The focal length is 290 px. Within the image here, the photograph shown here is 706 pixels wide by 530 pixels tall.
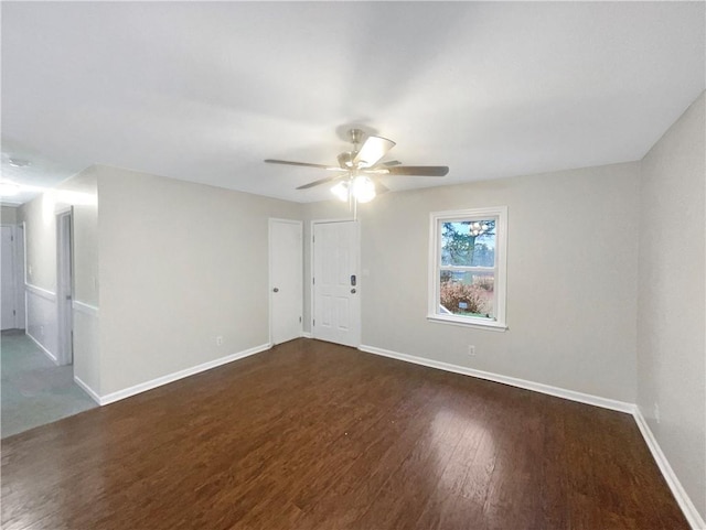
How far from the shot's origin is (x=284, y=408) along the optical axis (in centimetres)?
281

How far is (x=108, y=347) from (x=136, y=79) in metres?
2.60

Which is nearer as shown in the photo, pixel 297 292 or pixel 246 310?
pixel 246 310

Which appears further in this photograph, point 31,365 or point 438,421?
point 31,365

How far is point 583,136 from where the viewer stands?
7.03 ft

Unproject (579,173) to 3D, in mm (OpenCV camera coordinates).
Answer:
(2245, -907, 2906)

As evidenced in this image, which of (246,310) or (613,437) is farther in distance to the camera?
(246,310)

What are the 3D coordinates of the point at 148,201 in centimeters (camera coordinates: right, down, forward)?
(-221, -69, 316)

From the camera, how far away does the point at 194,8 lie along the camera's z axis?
3.41 ft

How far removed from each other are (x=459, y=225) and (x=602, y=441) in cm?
243

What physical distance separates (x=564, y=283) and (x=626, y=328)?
62 centimetres

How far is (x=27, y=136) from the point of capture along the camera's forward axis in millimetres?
2156

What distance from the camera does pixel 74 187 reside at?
10.6ft

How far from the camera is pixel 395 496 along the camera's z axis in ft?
5.87

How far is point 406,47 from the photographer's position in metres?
1.23

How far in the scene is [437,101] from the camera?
1666 millimetres

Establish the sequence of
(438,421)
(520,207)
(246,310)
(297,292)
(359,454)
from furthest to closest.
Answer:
(297,292) → (246,310) → (520,207) → (438,421) → (359,454)

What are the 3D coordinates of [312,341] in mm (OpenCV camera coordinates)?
(-675, 1275, 4918)

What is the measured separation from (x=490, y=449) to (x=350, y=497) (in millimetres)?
1148

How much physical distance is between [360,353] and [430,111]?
3424 mm

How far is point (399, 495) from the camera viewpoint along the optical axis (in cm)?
180

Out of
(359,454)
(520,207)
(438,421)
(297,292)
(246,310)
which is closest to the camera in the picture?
(359,454)

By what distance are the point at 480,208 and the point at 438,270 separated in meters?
0.91
